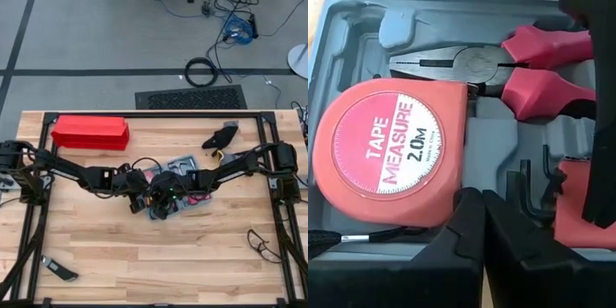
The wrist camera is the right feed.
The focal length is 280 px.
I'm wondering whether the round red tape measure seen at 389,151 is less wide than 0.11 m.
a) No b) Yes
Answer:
b) Yes
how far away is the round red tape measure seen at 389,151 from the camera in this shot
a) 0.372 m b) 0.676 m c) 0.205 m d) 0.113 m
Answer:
d) 0.113 m
